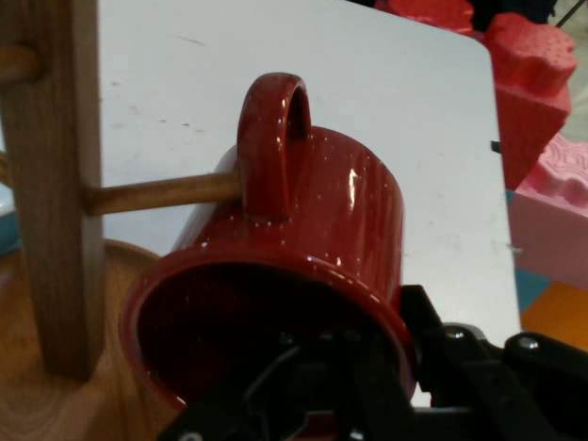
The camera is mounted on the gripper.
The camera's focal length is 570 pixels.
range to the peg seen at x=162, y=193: 19 centimeters
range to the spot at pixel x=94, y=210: 20 centimeters
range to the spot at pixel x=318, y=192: 16 centimeters
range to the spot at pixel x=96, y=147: 19 centimeters
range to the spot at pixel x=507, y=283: 42 centimeters
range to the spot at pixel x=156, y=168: 42 centimeters
